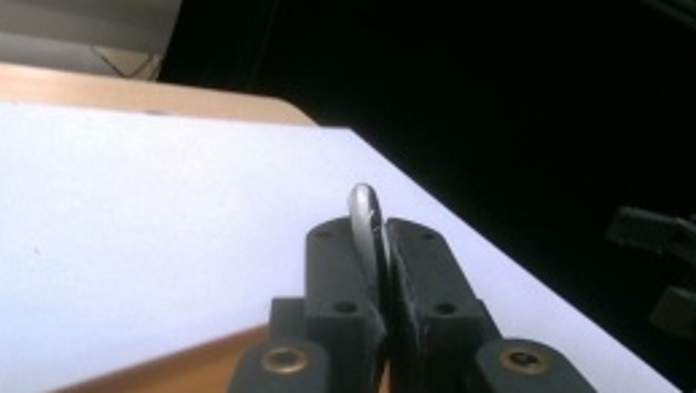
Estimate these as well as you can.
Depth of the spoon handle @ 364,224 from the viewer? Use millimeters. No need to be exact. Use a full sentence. The z-distance from the camera to the spoon handle @ 364,224 is 103 millimetres.
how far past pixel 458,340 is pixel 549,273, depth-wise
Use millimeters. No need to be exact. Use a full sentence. The depth of pixel 549,273 exceeds that of pixel 458,340 by 1197 millimetres.
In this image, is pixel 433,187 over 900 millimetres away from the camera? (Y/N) Y.
